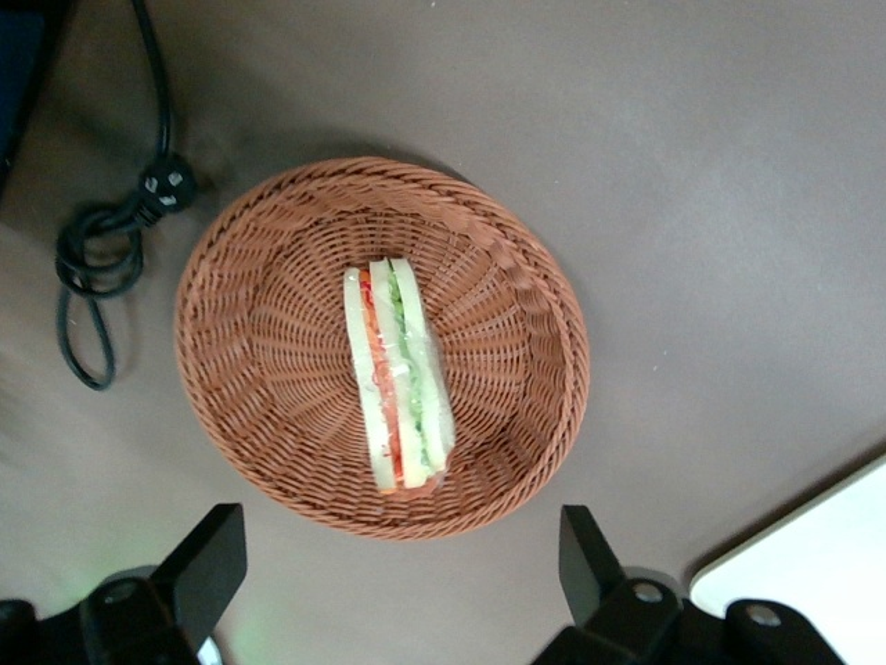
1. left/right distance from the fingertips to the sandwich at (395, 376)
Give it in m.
left by 0.018
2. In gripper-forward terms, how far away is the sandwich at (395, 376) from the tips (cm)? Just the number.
16.8
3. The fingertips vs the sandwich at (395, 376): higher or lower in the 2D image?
lower
